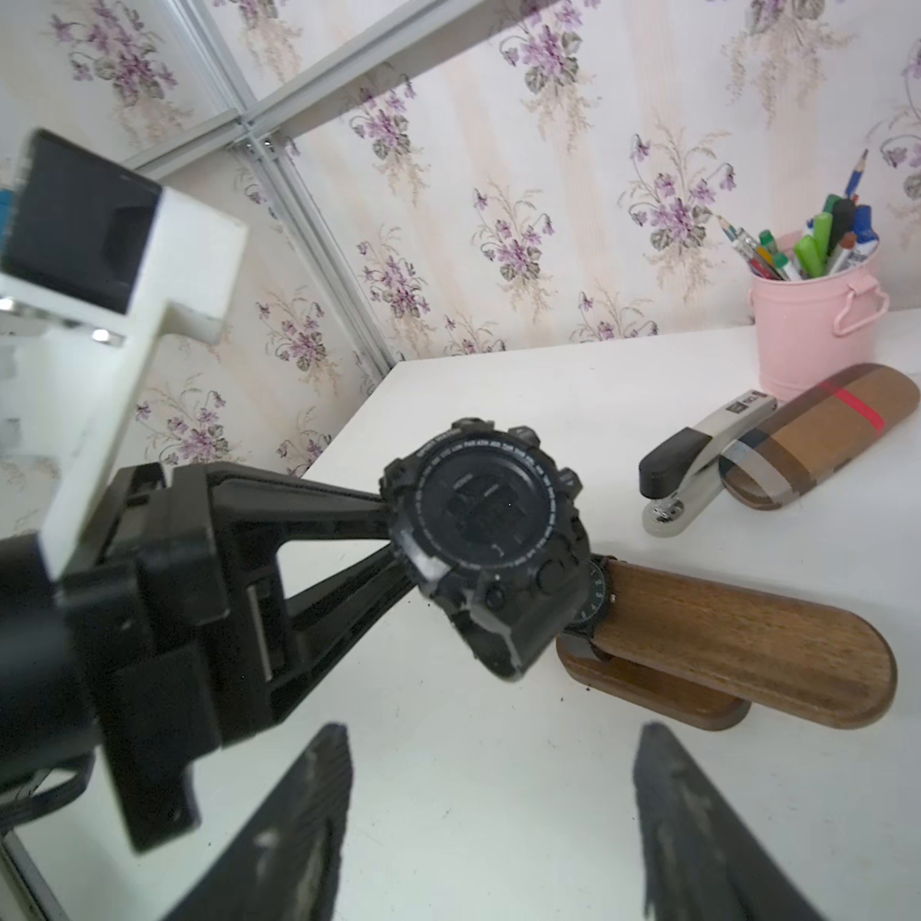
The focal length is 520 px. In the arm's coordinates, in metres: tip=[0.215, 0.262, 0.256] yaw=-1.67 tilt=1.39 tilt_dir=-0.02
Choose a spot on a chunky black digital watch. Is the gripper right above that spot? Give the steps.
Chunky black digital watch: pixel (484, 519)
Going straight down, the gripper lands: below the picture
Gap right in the picture ≈ 0.001 m
Gap up in the picture ≈ 0.053 m
Picture right, in the arm's axes = (cos(yaw), sin(yaw)) = (cos(-1.67), sin(-1.67)) = (-0.099, -0.995)
Picture up, in the arm's axes = (-sin(yaw), cos(yaw)) = (0.995, -0.099)
Move = gap right × picture right + gap up × picture up = 0.001 × (-0.099, -0.995) + 0.053 × (0.995, -0.099) = (0.053, -0.006) m
Goal = tip + move = (0.215, 0.262) + (0.053, -0.006) = (0.268, 0.256) m
Distance to move = √(0.053² + (-0.006)²) = 0.053 m
Lined up (within 0.02 m)? 0.053 ≥ 0.02, so no
